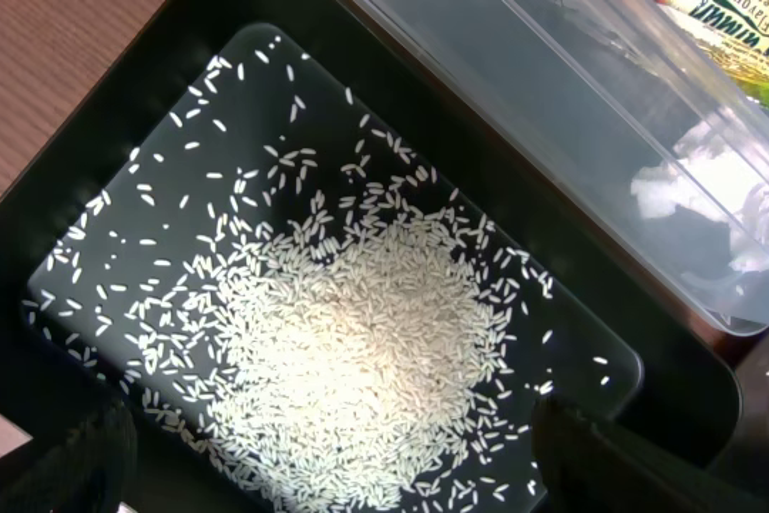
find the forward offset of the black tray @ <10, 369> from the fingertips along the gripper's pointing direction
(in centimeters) Still 7.9 centimeters.
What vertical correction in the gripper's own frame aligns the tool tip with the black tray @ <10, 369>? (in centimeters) Go 5.3 centimeters down.
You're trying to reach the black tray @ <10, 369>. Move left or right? Should be left.
